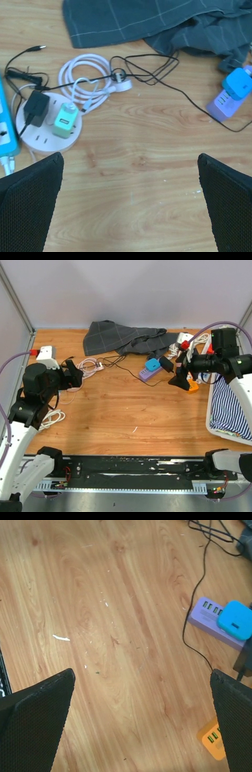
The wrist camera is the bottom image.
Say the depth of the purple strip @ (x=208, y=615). Estimated at 40.0 centimetres.
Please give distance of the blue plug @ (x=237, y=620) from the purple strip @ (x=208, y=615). I'd say 5.2 centimetres.
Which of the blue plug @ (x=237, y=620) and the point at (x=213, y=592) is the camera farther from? It's the point at (x=213, y=592).
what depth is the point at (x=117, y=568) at It's 45.9 centimetres away.
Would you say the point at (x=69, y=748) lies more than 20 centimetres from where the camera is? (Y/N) Y
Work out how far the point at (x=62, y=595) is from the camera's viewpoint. Approximately 45.5 centimetres.
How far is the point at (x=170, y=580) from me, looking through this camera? About 44.8 centimetres.
